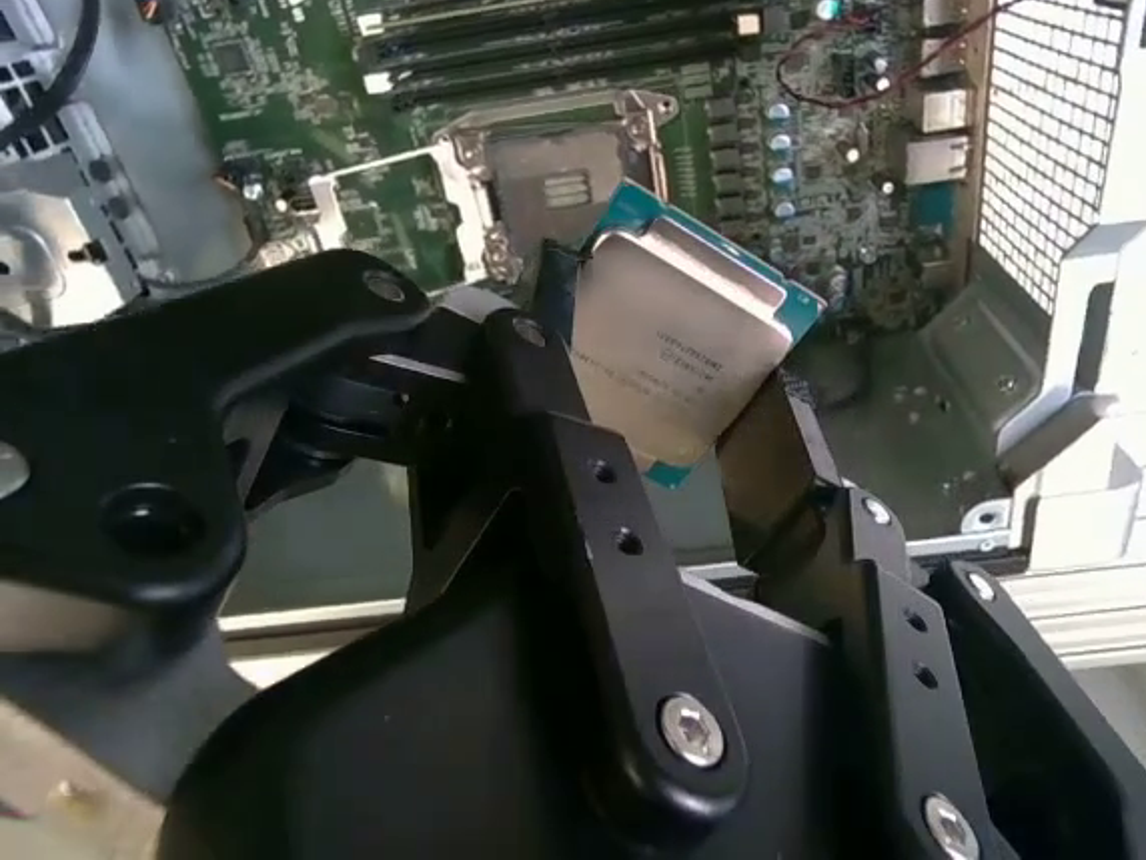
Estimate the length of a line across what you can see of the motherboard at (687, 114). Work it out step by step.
Real size ≈ 30.7 cm
Opposite edges: (203, 114), (966, 114)
Apparent size = 966 − 203 = 763 px
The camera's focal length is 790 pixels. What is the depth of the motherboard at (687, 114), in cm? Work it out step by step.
Depth = focal length × real size / apparent size = 790 × 30.7 / 763 = 31.8 cm
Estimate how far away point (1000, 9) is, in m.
0.262
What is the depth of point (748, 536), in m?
0.136
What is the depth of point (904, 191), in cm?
34.1
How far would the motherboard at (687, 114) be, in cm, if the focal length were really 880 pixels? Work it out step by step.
Depth = focal length × real size / apparent size = 880 × 30.7 / 763 = 35.4 cm
